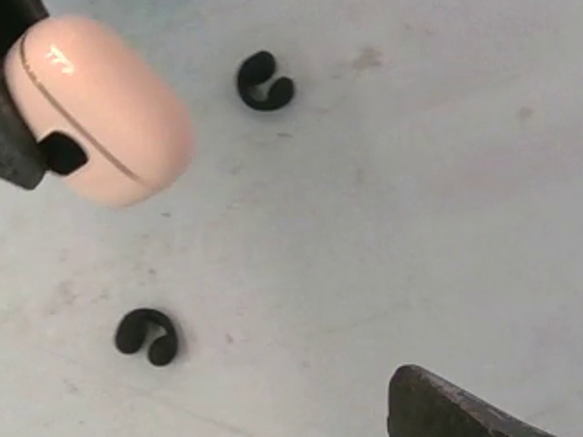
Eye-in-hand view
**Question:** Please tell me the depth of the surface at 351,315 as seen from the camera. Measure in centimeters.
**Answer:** 32.3

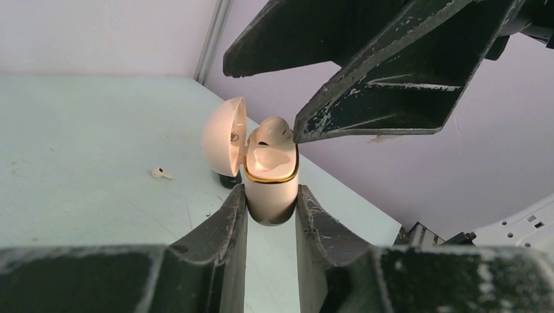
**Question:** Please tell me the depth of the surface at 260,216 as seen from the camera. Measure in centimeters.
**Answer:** 12.4

